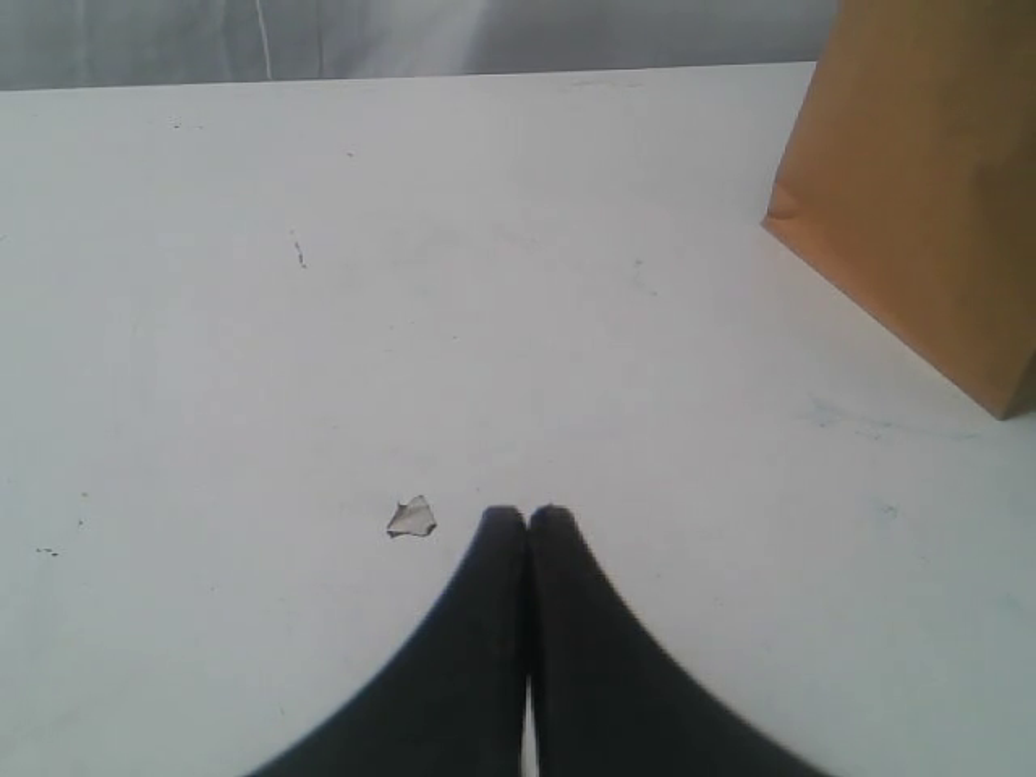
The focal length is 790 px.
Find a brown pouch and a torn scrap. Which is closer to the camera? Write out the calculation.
Brown pouch: pixel (904, 190), depth ≈ 45.8 cm
Torn scrap: pixel (411, 518), depth ≈ 35.3 cm
Compare the depths: 35.3 < 45.8
Answer: torn scrap
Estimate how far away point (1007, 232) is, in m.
0.41
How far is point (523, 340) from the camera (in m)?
0.46
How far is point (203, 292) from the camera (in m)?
0.46
